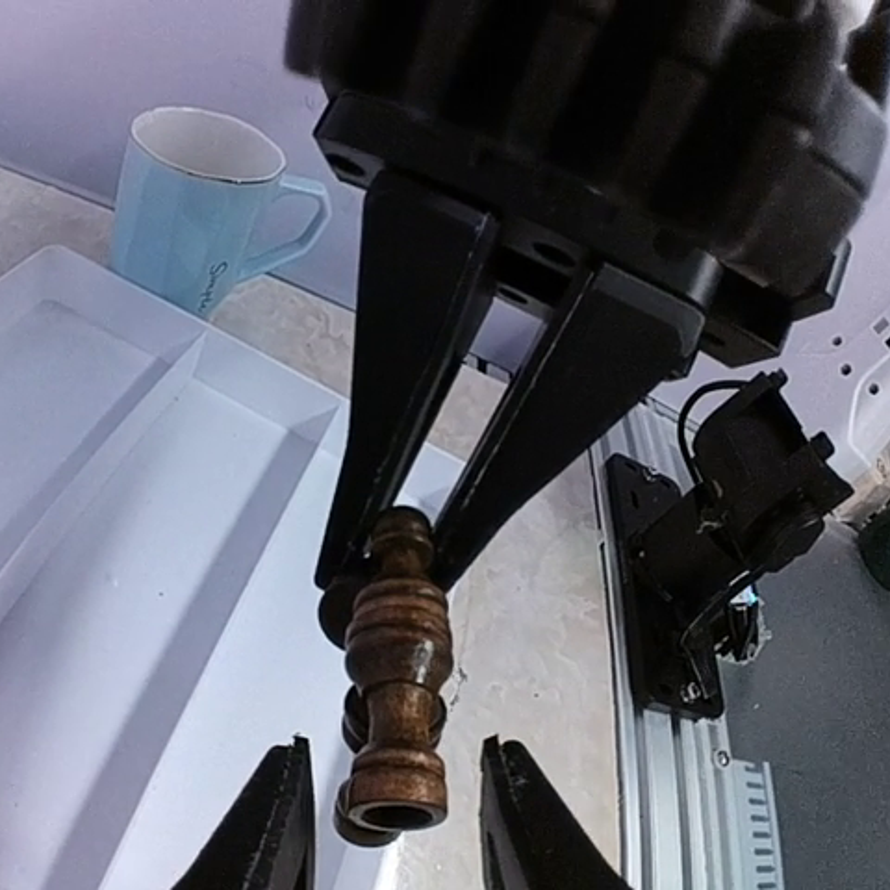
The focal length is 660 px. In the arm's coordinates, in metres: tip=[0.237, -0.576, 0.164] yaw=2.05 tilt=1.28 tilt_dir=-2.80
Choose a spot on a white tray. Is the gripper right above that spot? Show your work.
White tray: pixel (58, 520)
Spot straight below the gripper: (395, 770)
Gap right in the picture ≈ -0.087 m
Gap up in the picture ≈ 0.125 m
Picture right, in the arm's axes = (cos(yaw), sin(yaw)) = (cos(2.05), sin(2.05)) = (-0.461, 0.887)
Picture up, in the arm's axes = (-sin(yaw), cos(yaw)) = (-0.887, -0.461)
Move = gap right * picture right + gap up * picture up = -0.087 * (-0.461, 0.887) + 0.125 * (-0.887, -0.461) = (-0.071, -0.135) m
New position = tip + move = (0.237, -0.576) + (-0.071, -0.135) = (0.166, -0.711) m
Length of the move = sqrt((-0.071)^2 + (-0.135)^2) = 0.153 m
Lined up (within 0.02 m)? 0.153 >= 0.02, so no
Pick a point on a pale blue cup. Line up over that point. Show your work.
Pale blue cup: pixel (169, 227)
Spot straight below the gripper: (395, 770)
Gap right in the picture ≈ -0.083 m
Gap up in the picture ≈ 0.253 m
Picture right, in the arm's axes = (cos(yaw), sin(yaw)) = (cos(2.05), sin(2.05)) = (-0.461, 0.887)
Picture up, in the arm's axes = (-sin(yaw), cos(yaw)) = (-0.887, -0.461)
Move = gap right * picture right + gap up * picture up = -0.083 * (-0.461, 0.887) + 0.253 * (-0.887, -0.461) = (-0.186, -0.190) m
New position = tip + move = (0.237, -0.576) + (-0.186, -0.190) = (0.051, -0.766) m
Length of the move = sqrt((-0.186)^2 + (-0.190)^2) = 0.266 m
Lined up before moving (within 0.02 m)? 0.266 >= 0.02, so no
